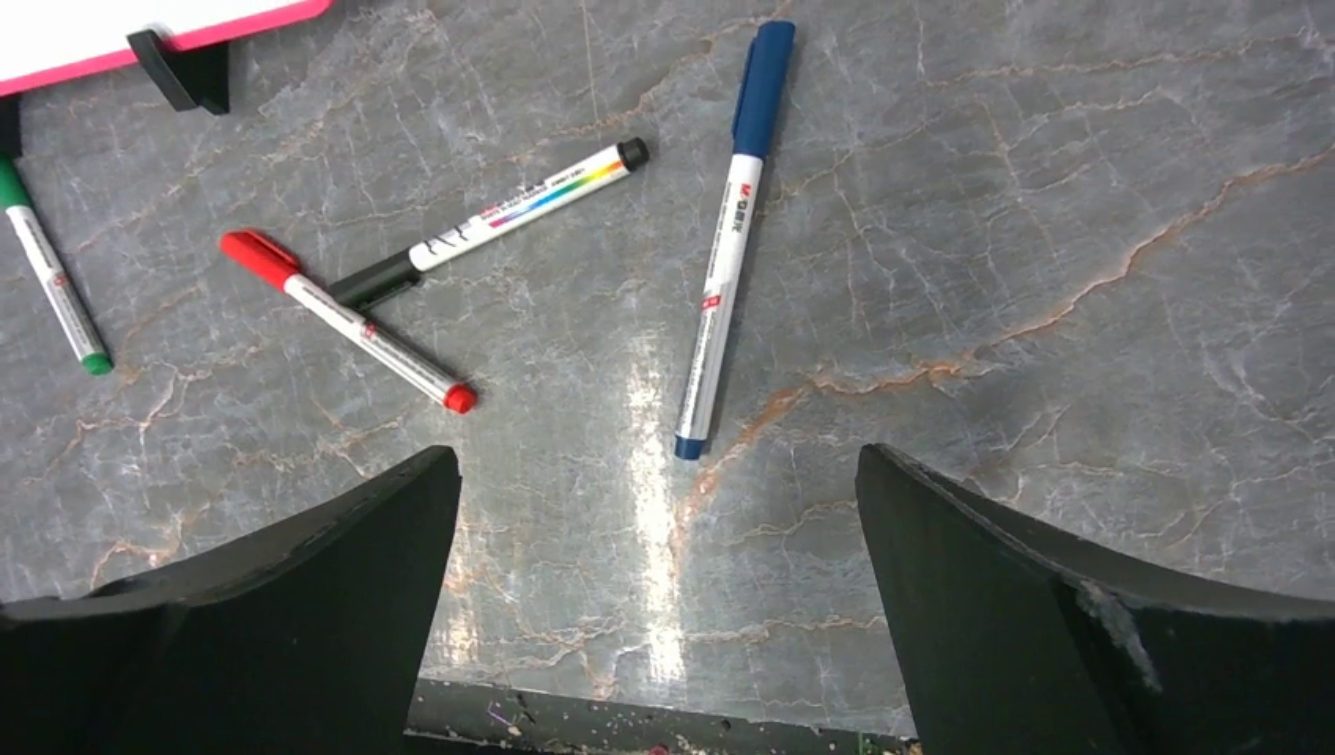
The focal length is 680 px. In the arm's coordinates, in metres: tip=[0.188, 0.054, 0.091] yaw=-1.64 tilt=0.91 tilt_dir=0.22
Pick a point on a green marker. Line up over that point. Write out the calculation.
Green marker: at (81, 337)
Going straight down, the gripper lands at: (749, 425)
Gap right in the picture ≈ -0.331 m
Gap up in the picture ≈ 0.036 m
Picture right, in the arm's axes = (cos(yaw), sin(yaw)) = (cos(-1.64), sin(-1.64)) = (-0.069, -0.998)
Picture up, in the arm's axes = (-sin(yaw), cos(yaw)) = (0.998, -0.069)
Move = gap right * picture right + gap up * picture up = -0.331 * (-0.069, -0.998) + 0.036 * (0.998, -0.069) = (0.059, 0.328) m
Goal = tip + move = (0.188, 0.054) + (0.059, 0.328) = (0.247, 0.382) m
Distance to move = sqrt(0.059^2 + 0.328^2) = 0.333 m
Lined up already (within 0.02 m)? 0.333 >= 0.02, so no
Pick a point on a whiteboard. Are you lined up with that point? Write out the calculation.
Whiteboard: at (62, 35)
Going straight down, the gripper lands at: (749, 425)
Gap right in the picture ≈ -0.289 m
Gap up in the picture ≈ 0.163 m
Picture right, in the arm's axes = (cos(yaw), sin(yaw)) = (cos(-1.64), sin(-1.64)) = (-0.069, -0.998)
Picture up, in the arm's axes = (-sin(yaw), cos(yaw)) = (0.998, -0.069)
Move = gap right * picture right + gap up * picture up = -0.289 * (-0.069, -0.998) + 0.163 * (0.998, -0.069) = (0.183, 0.277) m
Goal = tip + move = (0.188, 0.054) + (0.183, 0.277) = (0.371, 0.331) m
Distance to move = sqrt(0.183^2 + 0.277^2) = 0.332 m
Lined up (within 0.02 m)? 0.332 >= 0.02, so no
